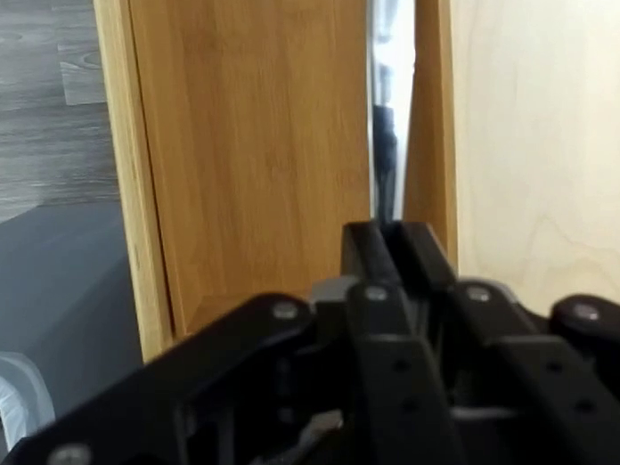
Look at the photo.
[request] depth of the spot at pixel (320, 141)
[reply] Approximately 0.381 metres
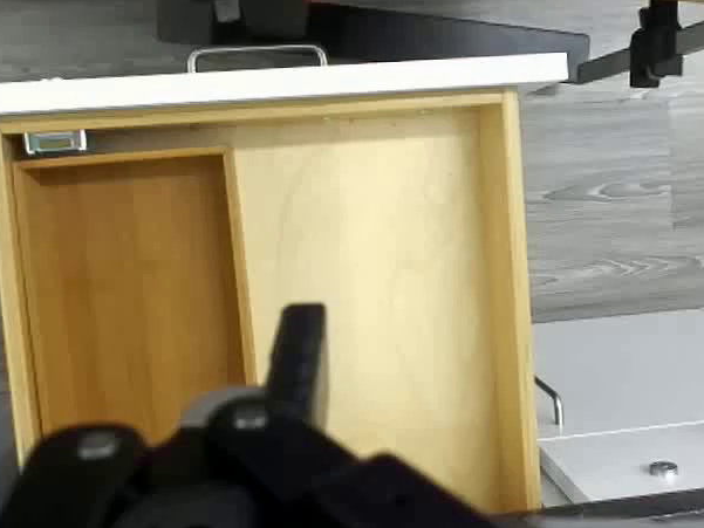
[request] depth of the spot at pixel (501, 41)
[reply] Approximately 1.342 metres
